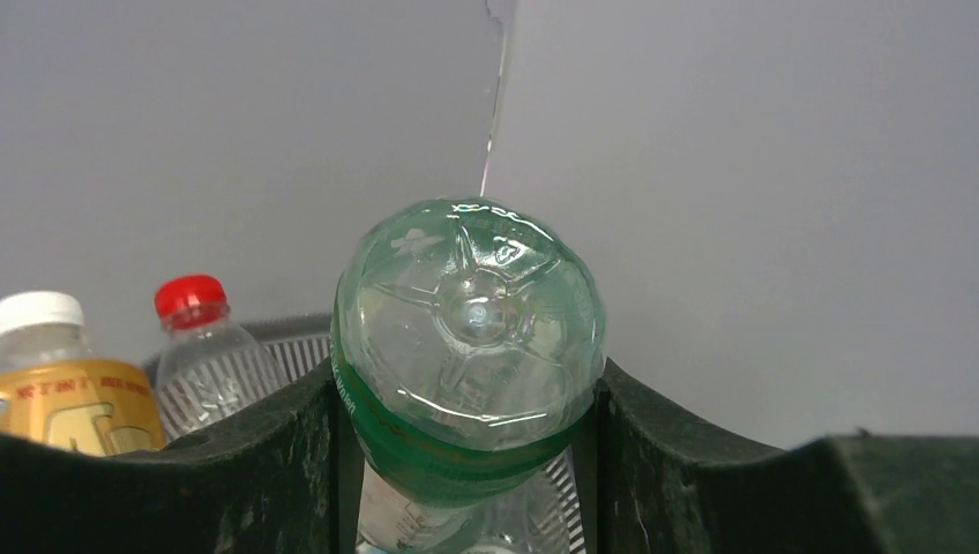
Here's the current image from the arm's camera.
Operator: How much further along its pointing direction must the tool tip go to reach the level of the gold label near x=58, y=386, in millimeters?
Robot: ~8 millimeters
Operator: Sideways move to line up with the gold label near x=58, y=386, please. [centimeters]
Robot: Left by 15.5 centimeters
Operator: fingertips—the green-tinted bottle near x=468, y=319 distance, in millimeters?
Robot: ~54 millimeters
